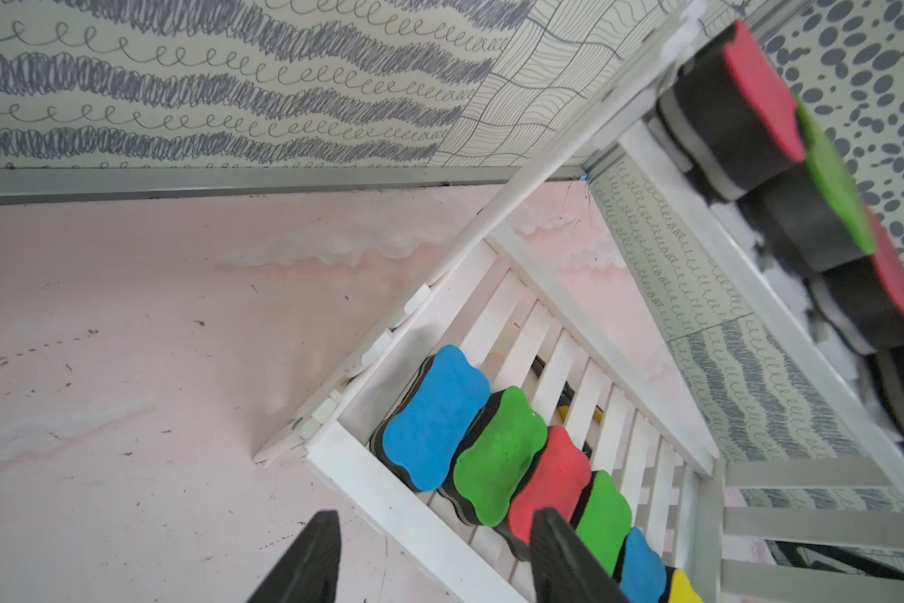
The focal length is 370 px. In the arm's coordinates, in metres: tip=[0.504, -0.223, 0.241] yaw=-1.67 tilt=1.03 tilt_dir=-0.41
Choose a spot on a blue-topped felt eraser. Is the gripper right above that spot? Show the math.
Blue-topped felt eraser: pixel (415, 441)
Where the gripper would land: (298, 529)
Error right in the image ≈ 0.027 m
Error up in the image ≈ 0.037 m
Image right, in the arm's axes = (cos(yaw), sin(yaw)) = (cos(-1.67), sin(-1.67)) = (-0.099, -0.995)
Image up, in the arm's axes = (-sin(yaw), cos(yaw)) = (0.995, -0.099)
Move = error right × image right + error up × image up = 0.027 × (-0.099, -0.995) + 0.037 × (0.995, -0.099) = (0.034, -0.031) m
Target = tip + move = (0.504, -0.223) + (0.034, -0.031) = (0.538, -0.254) m
Length of the move = √(0.034² + (-0.031)²) = 0.046 m
Lined up (within 0.02 m)? 0.046 ≥ 0.02, so no
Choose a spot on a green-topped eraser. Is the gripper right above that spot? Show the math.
Green-topped eraser: pixel (506, 433)
Where the gripper would land: (298, 529)
Error right in the image ≈ 0.083 m
Error up in the image ≈ 0.045 m
Image right, in the arm's axes = (cos(yaw), sin(yaw)) = (cos(-1.67), sin(-1.67)) = (-0.099, -0.995)
Image up, in the arm's axes = (-sin(yaw), cos(yaw)) = (0.995, -0.099)
Move = error right × image right + error up × image up = 0.083 × (-0.099, -0.995) + 0.045 × (0.995, -0.099) = (0.037, -0.087) m
Target = tip + move = (0.504, -0.223) + (0.037, -0.087) = (0.541, -0.310) m
Length of the move = √(0.037² + (-0.087)²) = 0.095 m
Lined up (within 0.02 m)? 0.095 ≥ 0.02, so no
